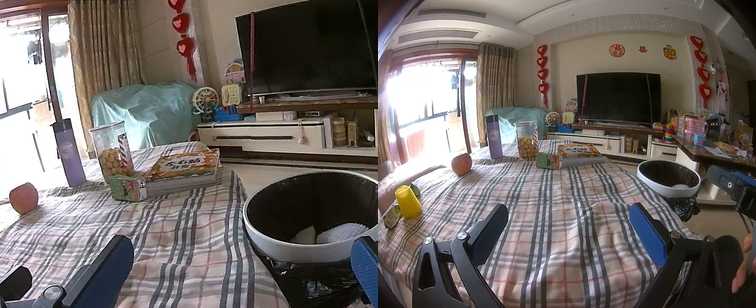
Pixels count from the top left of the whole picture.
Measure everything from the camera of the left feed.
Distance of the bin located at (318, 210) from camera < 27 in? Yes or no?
yes
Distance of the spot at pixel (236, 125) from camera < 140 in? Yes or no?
yes
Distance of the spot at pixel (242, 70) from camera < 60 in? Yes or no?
no
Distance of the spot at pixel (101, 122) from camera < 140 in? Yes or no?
yes
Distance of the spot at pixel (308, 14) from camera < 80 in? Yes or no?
yes
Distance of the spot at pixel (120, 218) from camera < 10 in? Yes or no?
no
